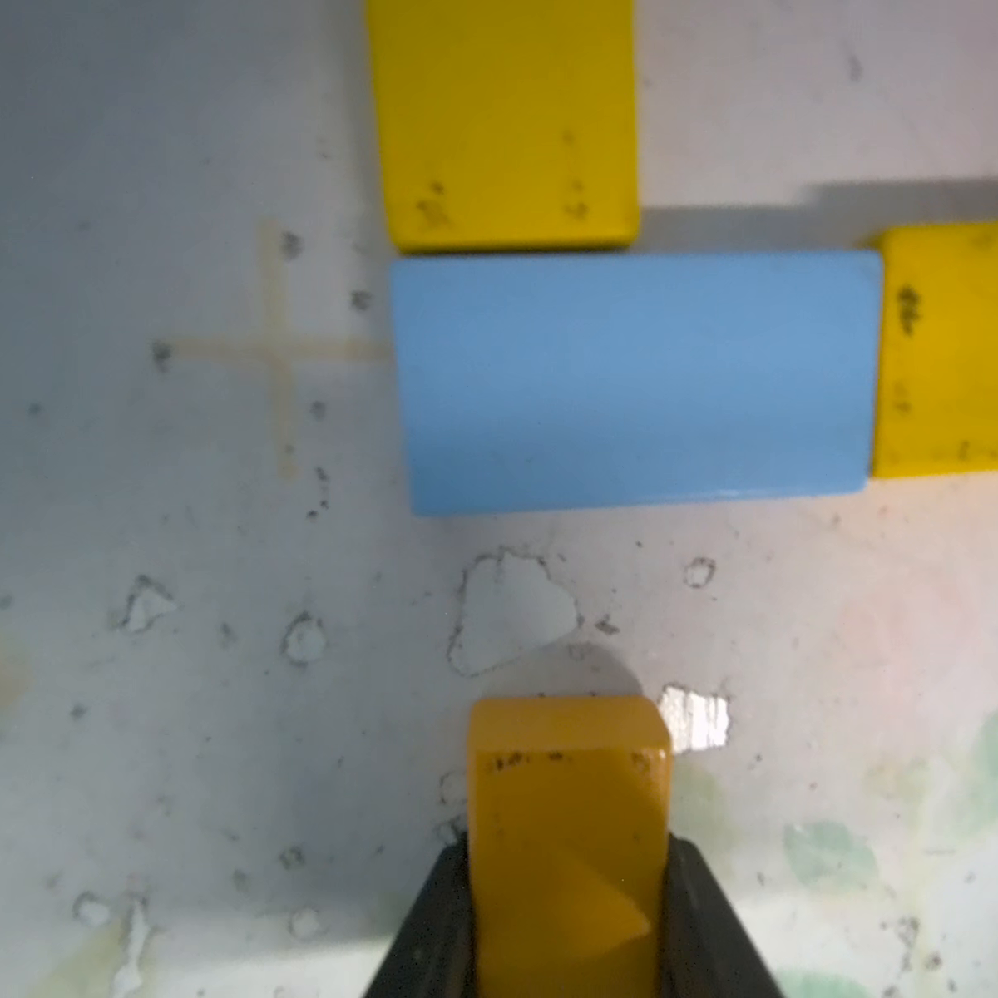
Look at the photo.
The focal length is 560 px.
Tell me the sideways offset of the light blue block at 603,379 relative to the end effector. Reply in plain English.
It's 0.004 m right.
Lateral shift needed to align the end effector with the long yellow block at 503,81? Reply in plain English.
For the long yellow block at 503,81: 0.007 m left.
Vertically, in the tool's frame, how far is it from the tool tip's line to the light blue block at 603,379? Reply in plain English.
Nudge it 0.073 m up.
What is the fingertip distance to the orange-yellow block at 570,760? Reply in plain English.
roughly 0.030 m
